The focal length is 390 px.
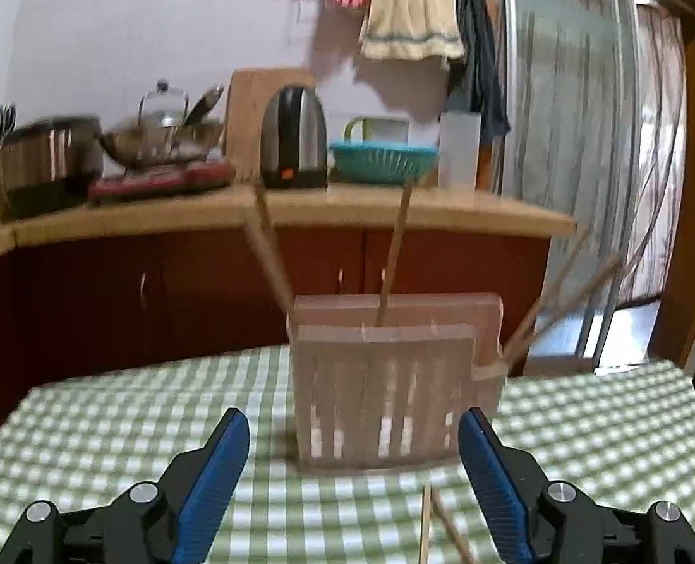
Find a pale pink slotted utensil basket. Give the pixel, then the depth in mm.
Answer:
(392, 391), 287 mm

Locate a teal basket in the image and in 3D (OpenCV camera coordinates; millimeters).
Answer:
[383, 160], at (85, -292, 899)

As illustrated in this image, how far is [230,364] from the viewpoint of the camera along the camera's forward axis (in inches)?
20.76

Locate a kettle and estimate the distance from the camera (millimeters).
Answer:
(296, 137), 744 millimeters

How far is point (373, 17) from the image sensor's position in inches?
37.51

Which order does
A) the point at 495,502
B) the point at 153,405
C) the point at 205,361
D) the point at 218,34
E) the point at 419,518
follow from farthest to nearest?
the point at 218,34 → the point at 205,361 → the point at 153,405 → the point at 419,518 → the point at 495,502

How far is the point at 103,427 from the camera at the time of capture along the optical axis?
0.349 meters

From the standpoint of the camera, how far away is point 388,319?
0.334 m

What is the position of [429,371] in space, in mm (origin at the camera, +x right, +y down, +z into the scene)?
(62, 67, 284)

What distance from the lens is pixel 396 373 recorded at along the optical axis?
0.281 m

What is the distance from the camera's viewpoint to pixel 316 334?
26.8 centimetres

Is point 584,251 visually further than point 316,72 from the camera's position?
Yes

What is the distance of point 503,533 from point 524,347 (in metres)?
0.251

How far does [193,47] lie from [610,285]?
6.272ft

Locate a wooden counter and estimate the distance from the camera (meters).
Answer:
[292, 208], 0.622 meters

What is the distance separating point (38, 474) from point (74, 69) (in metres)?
1.343

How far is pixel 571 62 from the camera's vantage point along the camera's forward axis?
131.2 cm

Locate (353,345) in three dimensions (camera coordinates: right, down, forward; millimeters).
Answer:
(4, 44, 270)

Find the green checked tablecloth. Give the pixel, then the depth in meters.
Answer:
[102, 478], 0.280 meters

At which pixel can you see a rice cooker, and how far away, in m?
(44, 163), 0.667 m

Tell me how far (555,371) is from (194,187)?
162.6cm

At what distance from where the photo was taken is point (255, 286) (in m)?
0.674

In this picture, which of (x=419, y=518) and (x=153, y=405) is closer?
(x=419, y=518)
